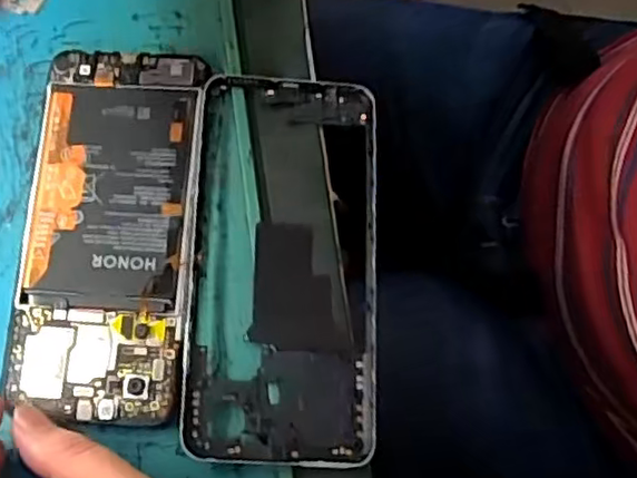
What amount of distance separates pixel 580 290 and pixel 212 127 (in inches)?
9.85

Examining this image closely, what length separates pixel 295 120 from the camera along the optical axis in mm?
319

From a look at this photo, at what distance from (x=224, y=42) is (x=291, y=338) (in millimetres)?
141

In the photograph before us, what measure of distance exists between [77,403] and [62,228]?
0.245ft

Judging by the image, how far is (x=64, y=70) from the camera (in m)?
0.313

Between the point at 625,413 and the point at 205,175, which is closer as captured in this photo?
the point at 205,175

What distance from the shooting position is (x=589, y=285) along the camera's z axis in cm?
42.5

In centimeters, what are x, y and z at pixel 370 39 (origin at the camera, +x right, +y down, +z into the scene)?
(4.5, -17.8, 64.8)

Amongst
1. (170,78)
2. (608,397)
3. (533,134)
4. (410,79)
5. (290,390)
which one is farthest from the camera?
(410,79)

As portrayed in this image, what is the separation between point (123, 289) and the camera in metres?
0.283

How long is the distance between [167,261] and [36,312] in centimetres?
6.0

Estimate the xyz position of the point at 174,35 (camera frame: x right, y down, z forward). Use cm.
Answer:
(-6.8, -9.5, 32.9)

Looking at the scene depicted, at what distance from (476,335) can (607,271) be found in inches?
4.51

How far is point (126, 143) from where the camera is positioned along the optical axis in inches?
11.86

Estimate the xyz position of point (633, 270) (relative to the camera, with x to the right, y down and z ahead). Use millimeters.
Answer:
(165, 17, 384)

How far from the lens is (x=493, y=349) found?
19.45 inches

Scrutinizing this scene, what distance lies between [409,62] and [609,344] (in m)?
0.300

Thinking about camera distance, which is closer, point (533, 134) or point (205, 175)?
point (205, 175)

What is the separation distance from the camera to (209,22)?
1.083ft

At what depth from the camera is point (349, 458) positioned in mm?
273

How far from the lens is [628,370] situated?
435 millimetres

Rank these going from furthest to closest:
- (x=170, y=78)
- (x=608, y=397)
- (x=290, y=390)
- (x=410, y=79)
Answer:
(x=410, y=79) → (x=608, y=397) → (x=170, y=78) → (x=290, y=390)

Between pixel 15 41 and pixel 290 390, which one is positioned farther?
pixel 15 41
